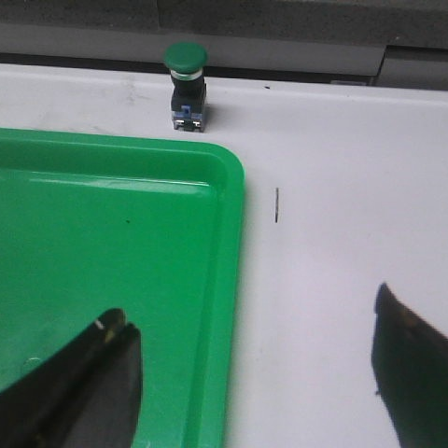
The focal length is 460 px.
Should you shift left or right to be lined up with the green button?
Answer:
Left
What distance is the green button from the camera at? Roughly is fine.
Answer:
Roughly 0.40 m
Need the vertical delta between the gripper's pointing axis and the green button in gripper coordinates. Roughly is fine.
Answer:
Up by 0.06 m
